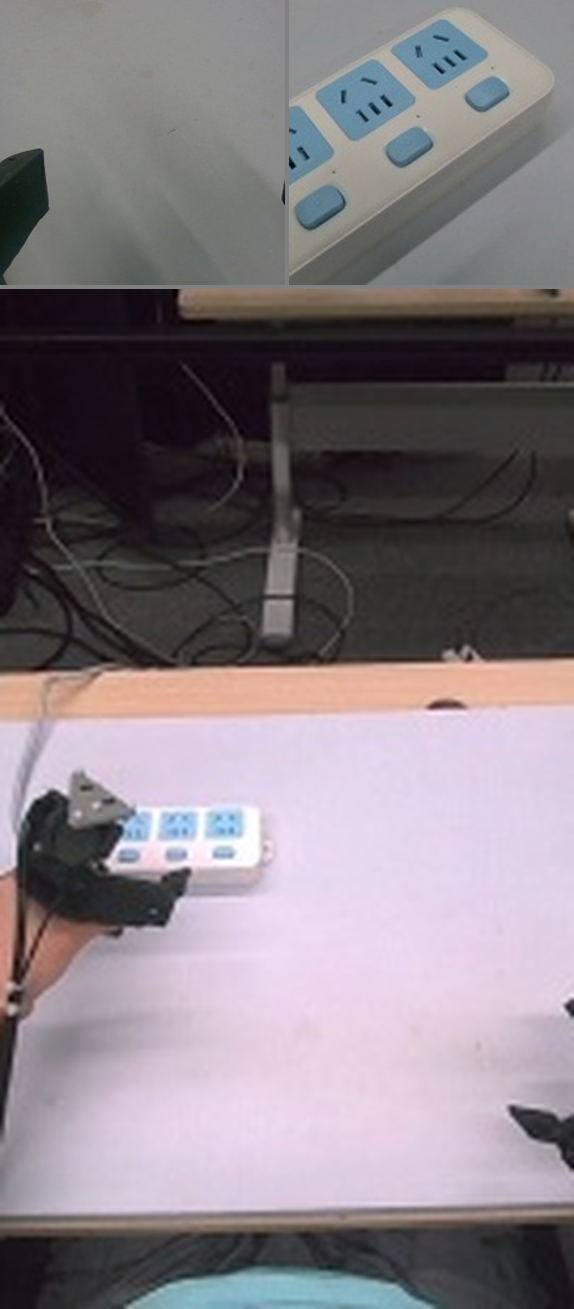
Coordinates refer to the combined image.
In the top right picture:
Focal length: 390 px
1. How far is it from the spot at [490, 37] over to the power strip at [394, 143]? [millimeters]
74 mm
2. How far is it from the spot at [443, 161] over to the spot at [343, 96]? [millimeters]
55 mm
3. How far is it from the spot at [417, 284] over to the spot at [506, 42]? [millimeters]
116 mm
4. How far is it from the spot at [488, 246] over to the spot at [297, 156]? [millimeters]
87 mm
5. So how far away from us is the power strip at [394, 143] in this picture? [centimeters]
16 cm
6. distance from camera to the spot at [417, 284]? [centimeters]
16 cm
